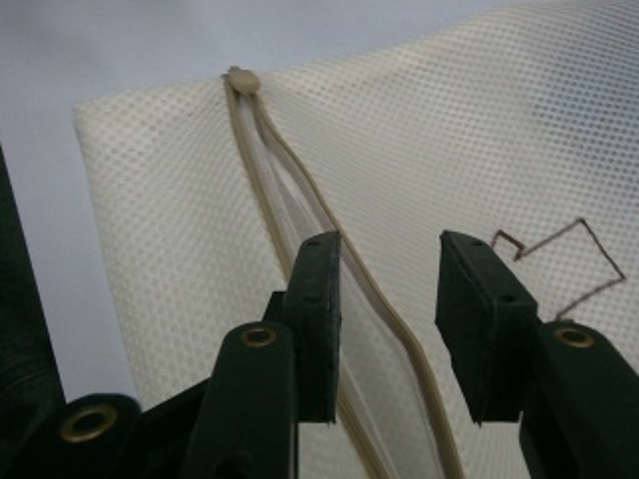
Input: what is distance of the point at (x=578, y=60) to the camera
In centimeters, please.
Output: Around 21.0 centimeters
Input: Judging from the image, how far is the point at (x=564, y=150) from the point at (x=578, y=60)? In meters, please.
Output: Around 0.050 meters
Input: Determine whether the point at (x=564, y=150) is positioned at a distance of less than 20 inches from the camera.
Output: Yes
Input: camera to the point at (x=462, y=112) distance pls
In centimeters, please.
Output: Around 21.4 centimeters
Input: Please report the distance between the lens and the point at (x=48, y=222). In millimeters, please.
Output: Around 177 millimeters
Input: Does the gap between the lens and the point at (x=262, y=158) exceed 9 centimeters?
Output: Yes
